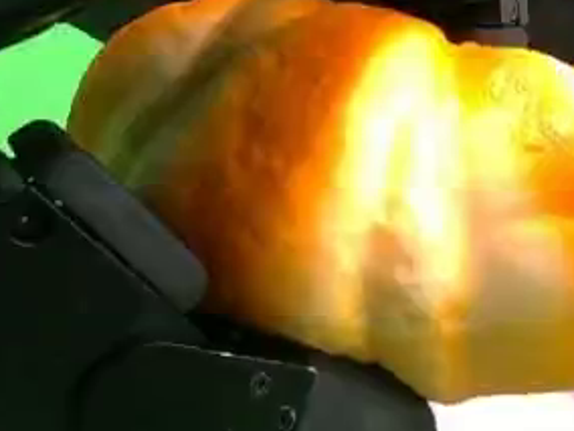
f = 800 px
Guess how far the spot at (199, 391) is from the lens. Answer in meters. No need to be exact. Digits only. -> 0.09
Check which of the spot at (57, 65) and the spot at (211, 373) is farther from the camera. -> spot at (57, 65)
Quick one: depth of the spot at (178, 373)? Answer in meters. No need to be exact. Digits only. -> 0.09
